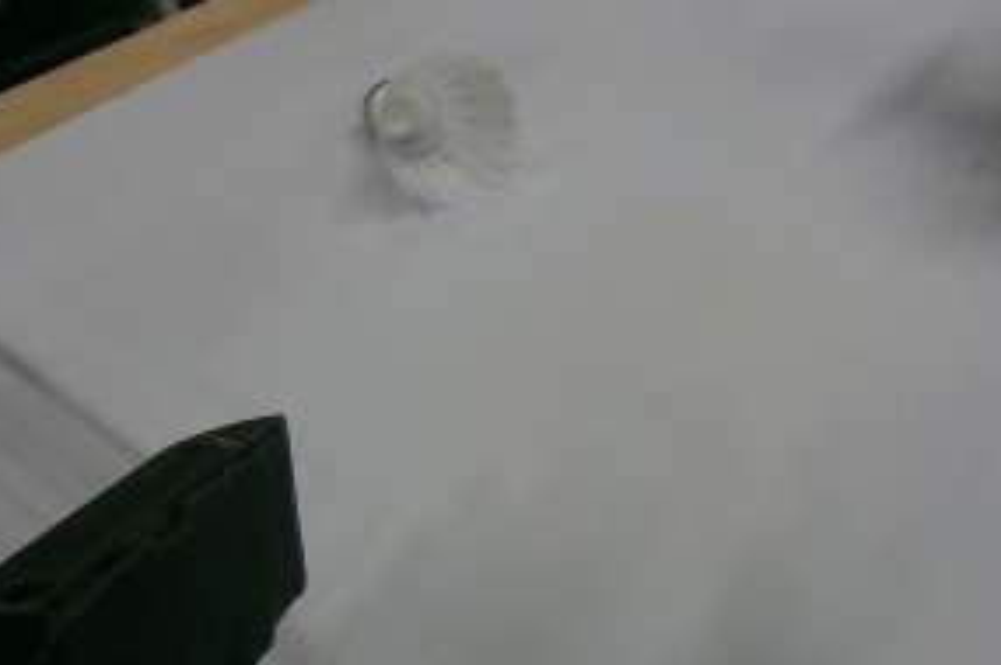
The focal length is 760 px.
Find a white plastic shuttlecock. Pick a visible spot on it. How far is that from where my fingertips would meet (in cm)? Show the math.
Where the fingertips would meet: pixel (667, 470), depth ≈ 11.4 cm
White plastic shuttlecock: pixel (439, 113), depth ≈ 35.2 cm
Forward = object depth − fingertip depth = 35.2 − 11.4 = 23.8 cm
Right of the fingertips ≈ -8.5 cm
Down from the fingertips ≈ -15.0 cm
Distance = √(forward² + right² + down²) = √(23.8² + (-8.5)² + (-15.0)²) = 29.4 cm
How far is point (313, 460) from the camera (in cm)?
25.1
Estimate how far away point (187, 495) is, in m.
0.071
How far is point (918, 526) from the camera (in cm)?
24.0
